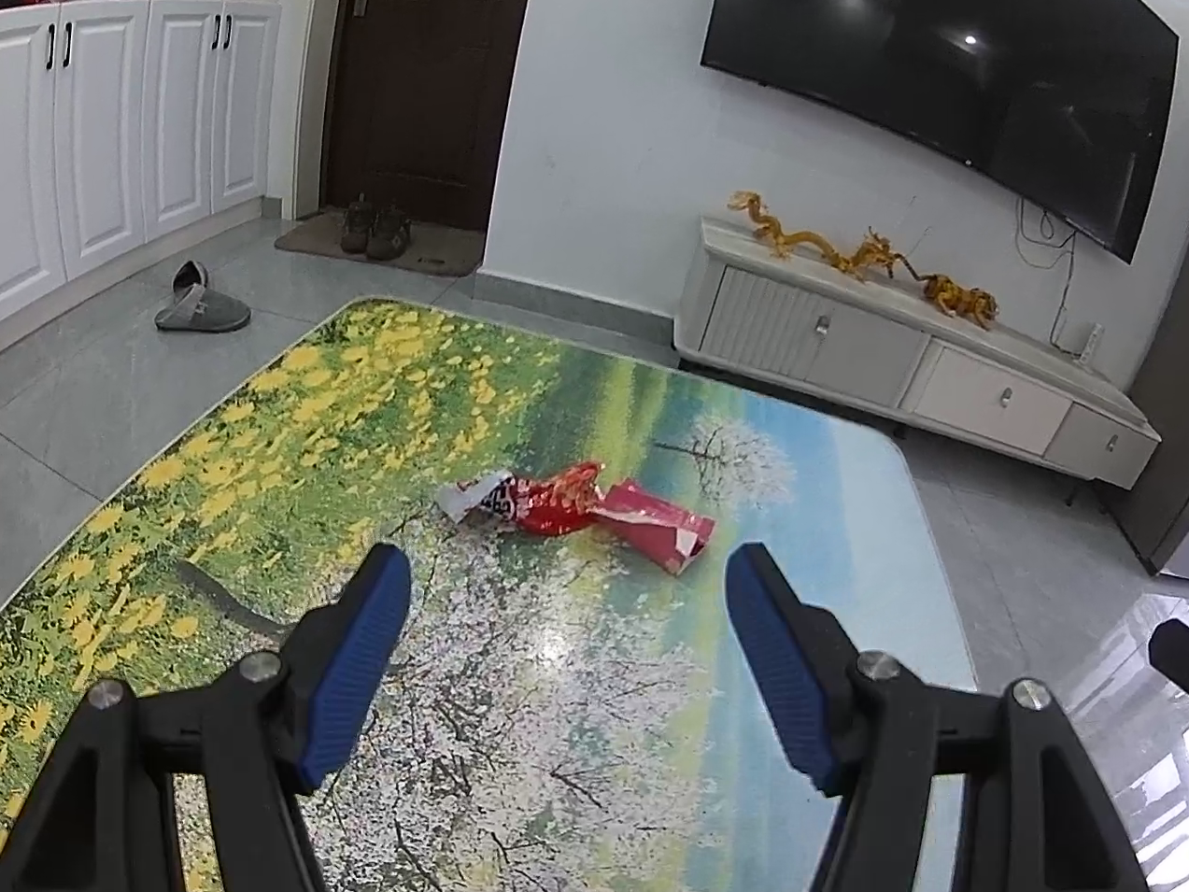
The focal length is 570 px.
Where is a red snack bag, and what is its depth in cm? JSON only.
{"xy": [658, 527], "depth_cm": 32.8}
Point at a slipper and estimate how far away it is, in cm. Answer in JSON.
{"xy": [211, 312], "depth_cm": 129.7}
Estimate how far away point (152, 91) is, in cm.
126.1
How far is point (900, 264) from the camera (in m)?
1.39
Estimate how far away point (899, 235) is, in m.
1.40
